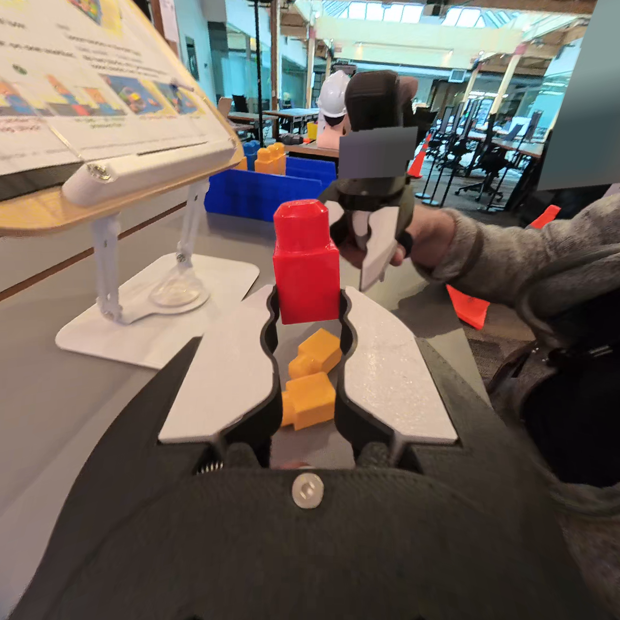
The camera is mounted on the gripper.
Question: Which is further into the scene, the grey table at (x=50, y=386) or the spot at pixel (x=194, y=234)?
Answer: the spot at pixel (x=194, y=234)

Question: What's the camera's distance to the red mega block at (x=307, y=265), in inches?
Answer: 4.8 inches

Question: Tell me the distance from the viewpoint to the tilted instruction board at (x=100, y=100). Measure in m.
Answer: 0.213 meters

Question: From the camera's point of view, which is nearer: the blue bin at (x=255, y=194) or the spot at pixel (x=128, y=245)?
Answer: the spot at pixel (x=128, y=245)

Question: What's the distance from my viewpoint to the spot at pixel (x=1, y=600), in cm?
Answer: 14.1 centimeters

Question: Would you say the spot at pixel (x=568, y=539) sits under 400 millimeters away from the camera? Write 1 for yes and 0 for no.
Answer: 1

